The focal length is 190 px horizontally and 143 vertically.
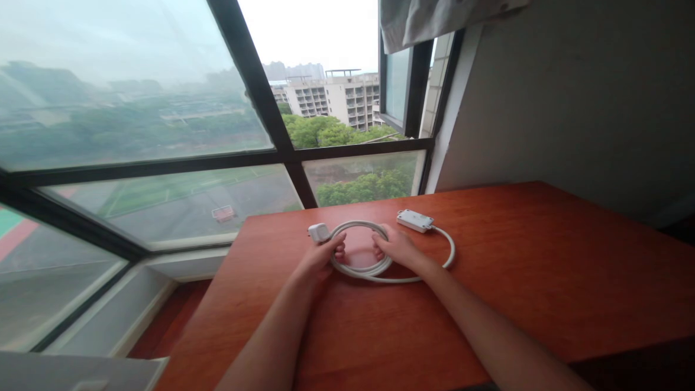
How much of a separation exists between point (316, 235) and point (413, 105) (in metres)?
0.62

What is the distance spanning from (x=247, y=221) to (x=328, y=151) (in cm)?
38.7

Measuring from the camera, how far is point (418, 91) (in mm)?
574

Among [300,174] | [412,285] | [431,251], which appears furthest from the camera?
[300,174]

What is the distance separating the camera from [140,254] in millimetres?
1132

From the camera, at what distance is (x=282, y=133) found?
0.58 metres

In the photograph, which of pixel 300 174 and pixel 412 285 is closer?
pixel 412 285

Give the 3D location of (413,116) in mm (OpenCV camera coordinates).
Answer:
(233, -370, 632)

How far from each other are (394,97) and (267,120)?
0.61 metres

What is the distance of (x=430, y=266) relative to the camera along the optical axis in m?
0.32

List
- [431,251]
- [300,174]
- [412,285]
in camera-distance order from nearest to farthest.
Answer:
[412,285]
[431,251]
[300,174]

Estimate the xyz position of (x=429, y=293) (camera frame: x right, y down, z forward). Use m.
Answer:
(0.151, 0.239, 0.344)

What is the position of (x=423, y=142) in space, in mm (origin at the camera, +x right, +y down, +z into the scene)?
(278, -257, 663)

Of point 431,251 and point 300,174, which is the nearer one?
point 431,251

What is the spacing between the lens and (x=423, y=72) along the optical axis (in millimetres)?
537

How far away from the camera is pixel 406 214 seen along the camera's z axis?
1.647ft

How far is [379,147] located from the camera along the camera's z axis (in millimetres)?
651

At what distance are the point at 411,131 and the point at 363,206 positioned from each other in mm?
414

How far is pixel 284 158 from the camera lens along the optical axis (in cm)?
64.5

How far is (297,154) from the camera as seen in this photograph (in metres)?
0.64

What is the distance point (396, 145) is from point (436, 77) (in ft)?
1.16

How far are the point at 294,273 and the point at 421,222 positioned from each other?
324 mm
